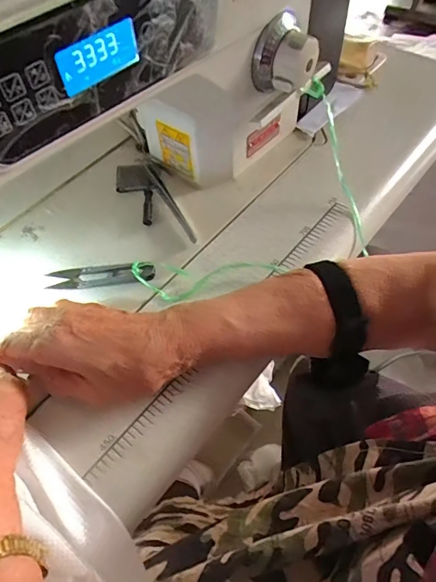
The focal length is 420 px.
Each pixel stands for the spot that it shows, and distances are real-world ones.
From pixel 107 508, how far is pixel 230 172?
316 mm

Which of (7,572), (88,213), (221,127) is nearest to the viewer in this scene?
(7,572)

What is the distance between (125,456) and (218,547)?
21.9 cm

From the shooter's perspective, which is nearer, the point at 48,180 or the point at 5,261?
the point at 5,261

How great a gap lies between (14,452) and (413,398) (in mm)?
413

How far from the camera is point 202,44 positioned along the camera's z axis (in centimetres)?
30.0

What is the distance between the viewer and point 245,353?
312mm

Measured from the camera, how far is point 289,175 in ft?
1.394

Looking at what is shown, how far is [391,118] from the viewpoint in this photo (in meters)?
0.509

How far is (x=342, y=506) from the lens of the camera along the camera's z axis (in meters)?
0.423

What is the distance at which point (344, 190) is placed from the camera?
15.97 inches

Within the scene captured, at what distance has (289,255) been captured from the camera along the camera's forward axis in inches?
15.12

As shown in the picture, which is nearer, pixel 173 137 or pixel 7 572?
pixel 7 572

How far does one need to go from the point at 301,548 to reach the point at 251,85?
16.19 inches

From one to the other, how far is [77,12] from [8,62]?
4.8cm

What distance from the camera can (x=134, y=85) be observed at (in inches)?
11.09

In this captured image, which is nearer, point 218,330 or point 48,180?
point 218,330

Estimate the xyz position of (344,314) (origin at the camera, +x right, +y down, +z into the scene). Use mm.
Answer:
(92, 17, 310)

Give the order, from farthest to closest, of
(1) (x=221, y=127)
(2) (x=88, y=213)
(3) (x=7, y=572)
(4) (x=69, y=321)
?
(2) (x=88, y=213) > (1) (x=221, y=127) > (4) (x=69, y=321) > (3) (x=7, y=572)

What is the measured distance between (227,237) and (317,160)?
13.2 centimetres

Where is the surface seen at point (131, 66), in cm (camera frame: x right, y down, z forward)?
(-5.6, -14.6, 27.6)

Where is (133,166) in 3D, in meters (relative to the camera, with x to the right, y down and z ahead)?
(-0.088, -0.130, 0.443)

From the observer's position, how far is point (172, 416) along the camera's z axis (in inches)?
12.25
